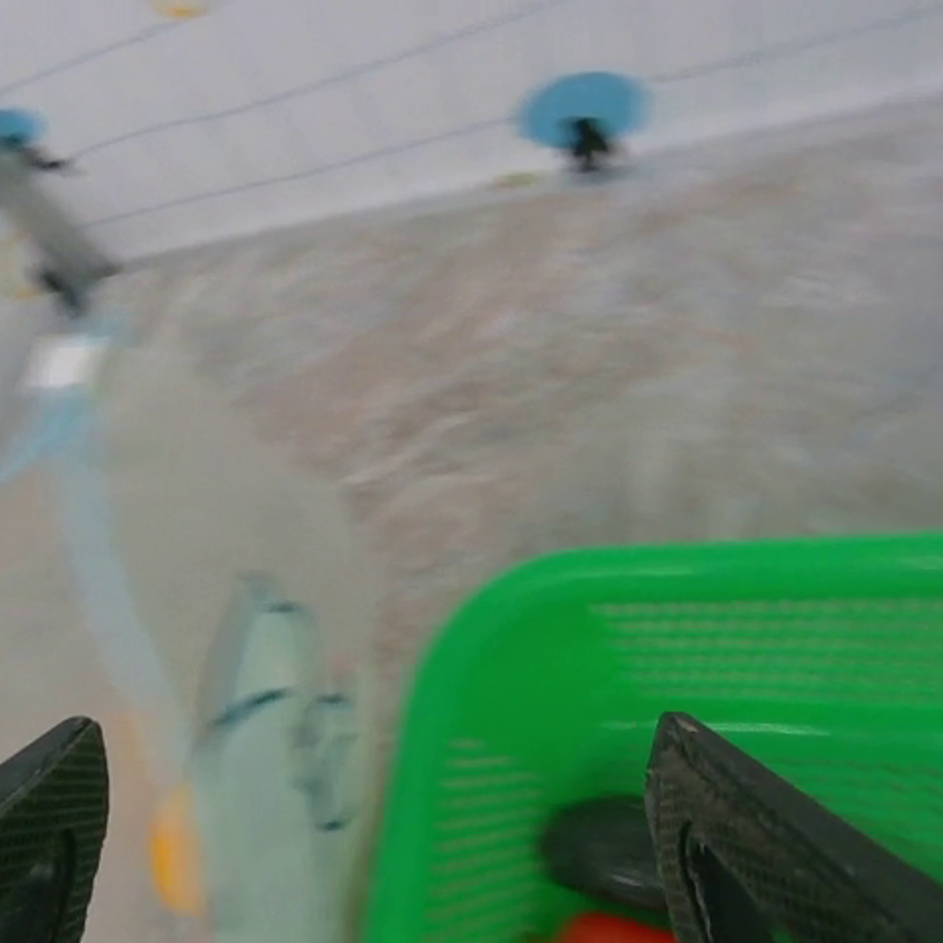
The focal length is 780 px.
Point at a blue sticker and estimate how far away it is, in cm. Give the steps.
Pixel: (603, 97)
Opposite edges: (519, 119), (647, 95)
Apparent size = √((647 - 519)² + (119 - 95)²) = 130 px
Real size ≈ 9.0 cm
Depth = focal length · real size / apparent size = 780 · 9.0 / 130 = 54.0 cm
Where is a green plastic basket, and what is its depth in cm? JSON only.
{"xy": [833, 653], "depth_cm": 27.3}
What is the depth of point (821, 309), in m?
0.41
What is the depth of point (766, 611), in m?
0.27
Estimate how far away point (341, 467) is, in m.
0.51
